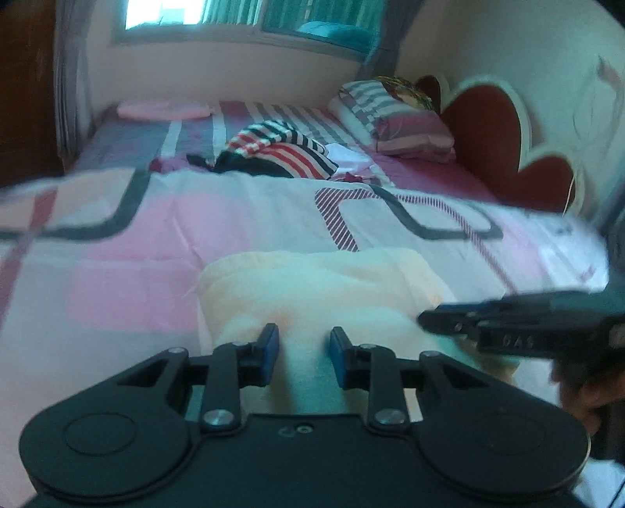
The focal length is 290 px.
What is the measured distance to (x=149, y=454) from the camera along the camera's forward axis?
0.044m

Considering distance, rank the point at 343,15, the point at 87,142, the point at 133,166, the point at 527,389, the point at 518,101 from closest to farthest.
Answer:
1. the point at 527,389
2. the point at 133,166
3. the point at 518,101
4. the point at 87,142
5. the point at 343,15

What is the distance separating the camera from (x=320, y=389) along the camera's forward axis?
0.456ft

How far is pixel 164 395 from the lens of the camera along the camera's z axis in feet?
0.214

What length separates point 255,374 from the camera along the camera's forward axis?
0.102m

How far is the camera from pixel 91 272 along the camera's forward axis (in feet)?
0.609

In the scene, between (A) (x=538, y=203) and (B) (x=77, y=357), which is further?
(A) (x=538, y=203)

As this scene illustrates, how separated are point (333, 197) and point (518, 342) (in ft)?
0.891

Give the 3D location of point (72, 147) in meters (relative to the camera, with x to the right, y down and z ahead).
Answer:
(-1.265, -0.631, 1.120)

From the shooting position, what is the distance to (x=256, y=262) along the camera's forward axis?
0.211 m

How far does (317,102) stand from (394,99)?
22.18 inches

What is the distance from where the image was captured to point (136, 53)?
1.070 m

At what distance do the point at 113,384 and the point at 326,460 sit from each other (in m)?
0.061

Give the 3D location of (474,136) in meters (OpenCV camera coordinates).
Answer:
(0.982, -0.723, 1.348)

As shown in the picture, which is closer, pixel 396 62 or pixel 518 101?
pixel 518 101

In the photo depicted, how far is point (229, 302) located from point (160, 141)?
1066 millimetres

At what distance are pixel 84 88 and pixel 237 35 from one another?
0.907 metres

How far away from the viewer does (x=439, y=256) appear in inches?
12.40

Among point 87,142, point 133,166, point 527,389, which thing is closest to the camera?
point 527,389

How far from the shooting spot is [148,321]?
17.5cm

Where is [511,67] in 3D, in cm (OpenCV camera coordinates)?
(118.5, -111.4, 104.4)

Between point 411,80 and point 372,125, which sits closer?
point 372,125

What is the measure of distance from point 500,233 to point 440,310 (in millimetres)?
341
